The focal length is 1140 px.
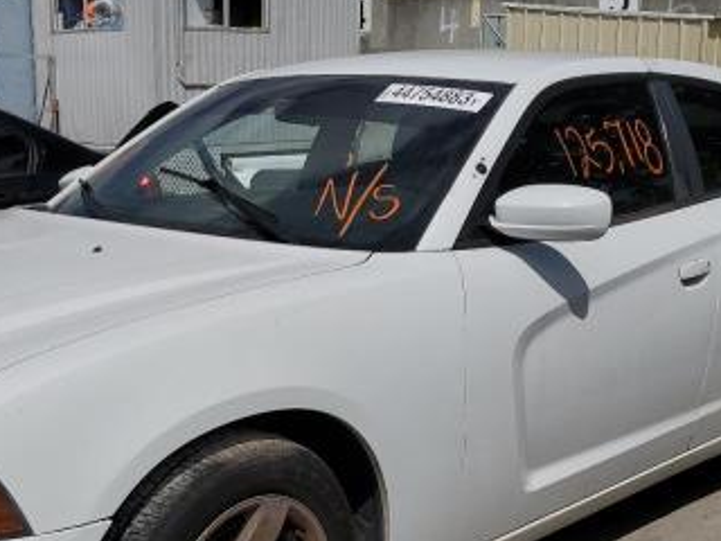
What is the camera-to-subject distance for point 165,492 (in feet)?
7.41

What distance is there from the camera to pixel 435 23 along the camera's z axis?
641 inches

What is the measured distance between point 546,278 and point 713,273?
0.84 m

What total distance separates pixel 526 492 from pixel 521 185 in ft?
2.75

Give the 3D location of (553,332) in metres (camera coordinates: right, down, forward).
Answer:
(0.51, 0.17, 3.12)

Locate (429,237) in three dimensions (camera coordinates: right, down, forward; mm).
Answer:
(172, -82, 2954)

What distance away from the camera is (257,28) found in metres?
14.2

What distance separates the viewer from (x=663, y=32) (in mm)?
9303

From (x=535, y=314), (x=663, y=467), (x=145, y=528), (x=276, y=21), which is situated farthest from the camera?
(x=276, y=21)

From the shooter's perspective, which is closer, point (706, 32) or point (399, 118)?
point (399, 118)

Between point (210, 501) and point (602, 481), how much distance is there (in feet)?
4.96

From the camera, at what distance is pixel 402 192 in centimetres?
309

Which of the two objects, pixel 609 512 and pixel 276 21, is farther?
pixel 276 21

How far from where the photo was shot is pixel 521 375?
3038 mm

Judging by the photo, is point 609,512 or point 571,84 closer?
point 571,84

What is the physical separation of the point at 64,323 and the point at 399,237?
945mm

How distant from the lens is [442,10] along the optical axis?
16.1 m

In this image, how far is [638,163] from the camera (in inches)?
146

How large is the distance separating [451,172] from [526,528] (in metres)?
1.00

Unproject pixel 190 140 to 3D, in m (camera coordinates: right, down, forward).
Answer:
(-0.55, -0.42, 3.69)

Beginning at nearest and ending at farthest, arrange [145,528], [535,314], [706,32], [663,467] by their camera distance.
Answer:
1. [145,528]
2. [535,314]
3. [663,467]
4. [706,32]

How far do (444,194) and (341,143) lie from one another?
1.44 ft

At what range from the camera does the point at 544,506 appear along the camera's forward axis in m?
3.22
